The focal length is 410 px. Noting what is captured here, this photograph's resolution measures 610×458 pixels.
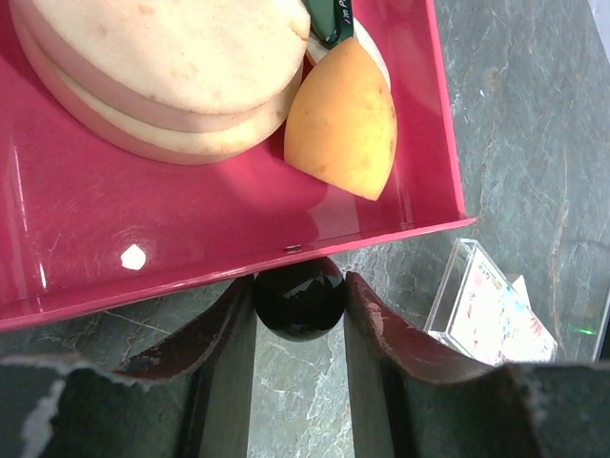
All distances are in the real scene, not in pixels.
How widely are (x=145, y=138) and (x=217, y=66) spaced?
29 mm

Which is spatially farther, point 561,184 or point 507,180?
point 561,184

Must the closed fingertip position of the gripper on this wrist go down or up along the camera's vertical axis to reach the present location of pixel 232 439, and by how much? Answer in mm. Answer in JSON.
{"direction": "down", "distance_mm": 28}

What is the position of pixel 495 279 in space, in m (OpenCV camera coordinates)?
(0.104, 0.027, 0.223)

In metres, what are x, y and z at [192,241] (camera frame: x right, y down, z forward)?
(-0.038, 0.004, 0.138)

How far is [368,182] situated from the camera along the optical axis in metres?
0.138

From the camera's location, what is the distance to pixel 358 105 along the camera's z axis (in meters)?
0.129

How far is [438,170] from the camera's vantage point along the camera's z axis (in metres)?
0.180

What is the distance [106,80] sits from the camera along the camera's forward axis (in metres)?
0.100

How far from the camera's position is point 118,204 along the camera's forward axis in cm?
12.6

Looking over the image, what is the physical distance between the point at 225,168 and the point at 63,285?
0.063 m

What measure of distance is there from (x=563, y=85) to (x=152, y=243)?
41.0 cm

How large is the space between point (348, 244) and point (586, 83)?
1.395 ft

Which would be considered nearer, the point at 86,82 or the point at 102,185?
the point at 86,82

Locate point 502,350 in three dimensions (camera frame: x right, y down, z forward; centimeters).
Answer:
(10.8, 6.6, 22.3)

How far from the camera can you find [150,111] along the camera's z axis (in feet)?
0.356

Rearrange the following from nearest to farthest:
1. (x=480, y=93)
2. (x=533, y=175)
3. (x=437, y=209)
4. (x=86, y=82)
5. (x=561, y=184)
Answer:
(x=86, y=82), (x=437, y=209), (x=480, y=93), (x=533, y=175), (x=561, y=184)

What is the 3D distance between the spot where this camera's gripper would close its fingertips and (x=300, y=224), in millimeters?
26

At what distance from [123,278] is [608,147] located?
20.37 inches

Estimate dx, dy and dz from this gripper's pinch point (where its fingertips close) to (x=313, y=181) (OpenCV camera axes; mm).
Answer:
(5, -38, 20)

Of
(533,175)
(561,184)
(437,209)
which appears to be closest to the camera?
(437,209)

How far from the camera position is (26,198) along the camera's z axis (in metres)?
0.112

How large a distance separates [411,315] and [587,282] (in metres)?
0.259

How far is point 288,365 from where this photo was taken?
17.4cm

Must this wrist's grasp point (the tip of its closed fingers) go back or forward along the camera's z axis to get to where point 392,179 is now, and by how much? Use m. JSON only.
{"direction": "forward", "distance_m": 0.044}

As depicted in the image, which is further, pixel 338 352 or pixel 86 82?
pixel 338 352

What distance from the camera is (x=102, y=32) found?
0.097 m
